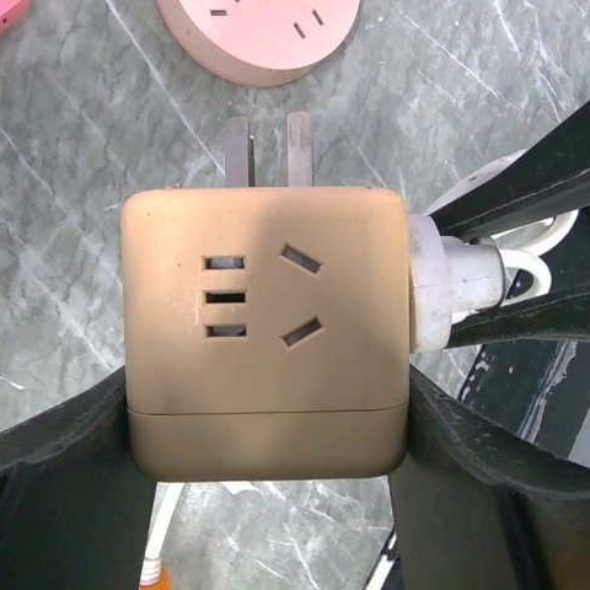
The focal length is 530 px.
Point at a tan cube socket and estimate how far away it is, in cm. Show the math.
Position in the image: (267, 269)
Edges: (264, 189), (269, 479)
Apparent size = √((269 - 264)² + (479 - 189)²) = 290 px
Physical size ≈ 5.5 cm
Distance = focal length × physical size / apparent size = 530 × 5.5 / 290 = 10.1 cm
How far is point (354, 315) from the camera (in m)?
0.10
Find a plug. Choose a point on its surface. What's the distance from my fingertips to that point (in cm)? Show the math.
Where the fingertips would meet: at (278, 360), depth ≈ 14.9 cm
Plug: at (259, 42), depth ≈ 24.9 cm
Ahead = object depth - fingertip depth = 24.9 - 14.9 = 10.0 cm
Right of the fingertips ≈ -1.3 cm
Down from the fingertips ≈ -13.8 cm
Total distance = √(ahead² + right² + down²) = √(10.0² + (-1.3)² + (-13.8)²) = 17.1 cm
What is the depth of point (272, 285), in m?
0.10
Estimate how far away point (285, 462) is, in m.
0.10
